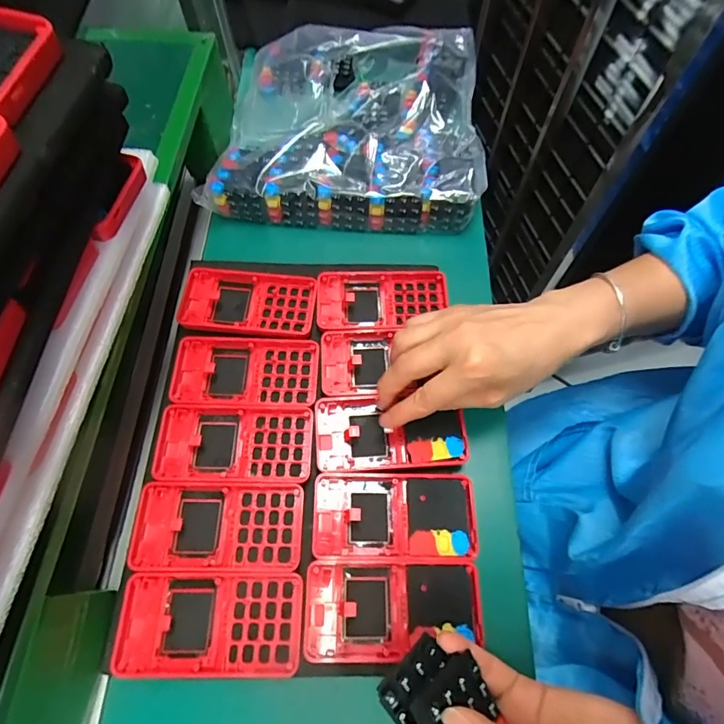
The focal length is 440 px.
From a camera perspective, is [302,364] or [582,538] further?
[302,364]

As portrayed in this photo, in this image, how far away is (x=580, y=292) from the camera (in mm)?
345

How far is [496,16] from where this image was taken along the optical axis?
79.7 centimetres

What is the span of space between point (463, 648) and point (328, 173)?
1.391ft

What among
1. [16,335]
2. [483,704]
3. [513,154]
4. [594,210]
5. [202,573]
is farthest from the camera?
[513,154]

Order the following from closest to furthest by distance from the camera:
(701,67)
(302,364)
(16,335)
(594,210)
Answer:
(16,335)
(302,364)
(701,67)
(594,210)

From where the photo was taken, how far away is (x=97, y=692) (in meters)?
0.302

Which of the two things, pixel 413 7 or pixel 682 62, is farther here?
pixel 413 7

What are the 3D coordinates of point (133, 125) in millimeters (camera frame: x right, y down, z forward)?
(-196, -204, 379)

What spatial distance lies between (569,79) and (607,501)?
0.624 metres

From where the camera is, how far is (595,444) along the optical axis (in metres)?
0.385

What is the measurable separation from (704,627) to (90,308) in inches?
14.69

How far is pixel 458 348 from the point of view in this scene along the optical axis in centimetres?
30.2

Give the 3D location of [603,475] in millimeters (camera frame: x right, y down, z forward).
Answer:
(198, 93, 360)

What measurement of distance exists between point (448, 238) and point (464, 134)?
0.393ft

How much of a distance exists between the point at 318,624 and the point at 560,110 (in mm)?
757

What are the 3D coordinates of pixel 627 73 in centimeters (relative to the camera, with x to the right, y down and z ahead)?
(33.2, -36.0, 55.0)

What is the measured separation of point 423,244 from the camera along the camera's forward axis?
0.484 m

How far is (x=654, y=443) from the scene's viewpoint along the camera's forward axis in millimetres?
344

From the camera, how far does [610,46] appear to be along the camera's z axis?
0.586 metres

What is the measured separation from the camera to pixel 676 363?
1.489 feet

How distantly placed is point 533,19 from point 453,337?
0.710 metres

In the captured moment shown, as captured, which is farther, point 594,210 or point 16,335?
point 594,210
